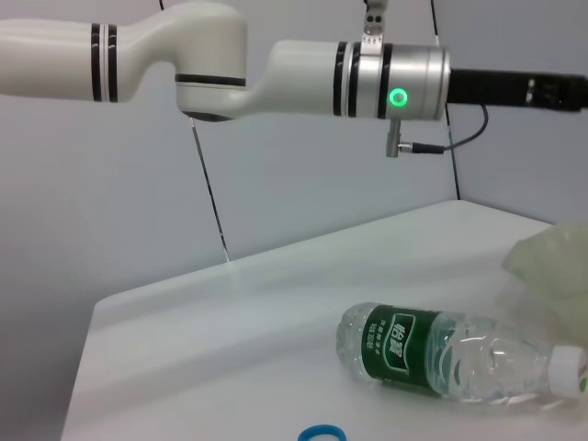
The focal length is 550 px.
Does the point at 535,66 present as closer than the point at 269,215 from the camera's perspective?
Yes

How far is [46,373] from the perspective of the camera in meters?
0.851

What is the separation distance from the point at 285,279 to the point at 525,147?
0.367m

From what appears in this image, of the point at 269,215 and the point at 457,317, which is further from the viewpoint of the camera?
the point at 269,215

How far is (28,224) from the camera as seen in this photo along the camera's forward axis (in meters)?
0.798

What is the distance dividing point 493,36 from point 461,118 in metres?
0.160

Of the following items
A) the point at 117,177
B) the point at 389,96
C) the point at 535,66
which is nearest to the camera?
the point at 389,96

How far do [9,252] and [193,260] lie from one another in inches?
10.11

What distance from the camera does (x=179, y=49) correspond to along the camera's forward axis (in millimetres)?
405

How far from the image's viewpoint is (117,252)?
838 millimetres

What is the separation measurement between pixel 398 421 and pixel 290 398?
9.6cm

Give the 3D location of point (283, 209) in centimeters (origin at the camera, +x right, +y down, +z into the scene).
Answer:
(-2.7, -1.9, 88.7)

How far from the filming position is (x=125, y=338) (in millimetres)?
652

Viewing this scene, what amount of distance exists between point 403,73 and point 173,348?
37.7 cm

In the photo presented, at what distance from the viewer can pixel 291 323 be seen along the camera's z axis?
0.597 metres

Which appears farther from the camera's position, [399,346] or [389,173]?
[389,173]

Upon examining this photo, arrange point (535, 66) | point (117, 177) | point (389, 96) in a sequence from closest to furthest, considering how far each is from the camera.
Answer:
point (389, 96) < point (535, 66) < point (117, 177)

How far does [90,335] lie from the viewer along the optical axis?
0.686 meters

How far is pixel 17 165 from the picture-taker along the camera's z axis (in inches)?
30.69

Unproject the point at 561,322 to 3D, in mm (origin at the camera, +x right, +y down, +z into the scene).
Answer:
(227, 88, 488)

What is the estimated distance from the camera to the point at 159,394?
1.666 ft

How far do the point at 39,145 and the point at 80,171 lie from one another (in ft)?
0.203

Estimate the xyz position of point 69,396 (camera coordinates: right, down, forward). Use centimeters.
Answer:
(-35.5, 26.9, 86.4)
